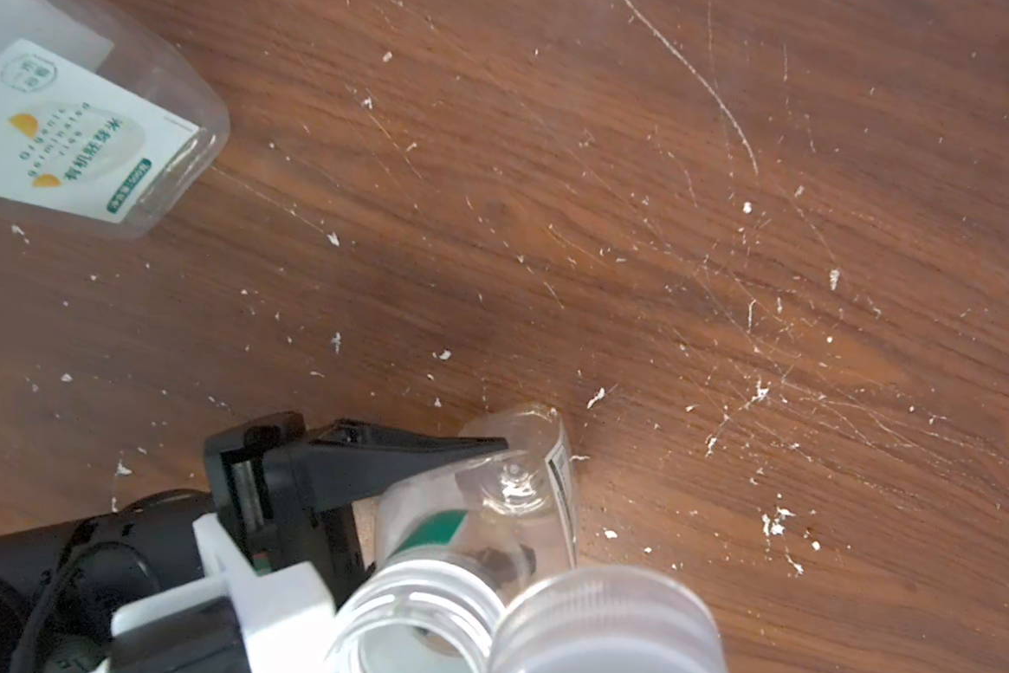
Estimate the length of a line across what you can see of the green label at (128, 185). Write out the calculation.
True size ~ 3.0 cm
Edge pixels: (108, 211), (149, 159)
Size in the image = sqrt((149 - 108)**2 + (211 - 159)**2) = 66 px
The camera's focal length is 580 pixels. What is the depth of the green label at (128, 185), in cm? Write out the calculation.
Distance = focal length * true size / size in the image = 580 * 3.0 / 66 = 26.4 cm
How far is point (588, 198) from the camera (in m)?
0.31
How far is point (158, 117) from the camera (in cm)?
25.1
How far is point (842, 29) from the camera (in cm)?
30.6
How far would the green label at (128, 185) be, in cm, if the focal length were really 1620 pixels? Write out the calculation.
Distance = focal length * true size / size in the image = 1620 * 3.0 / 66 = 73.6 cm
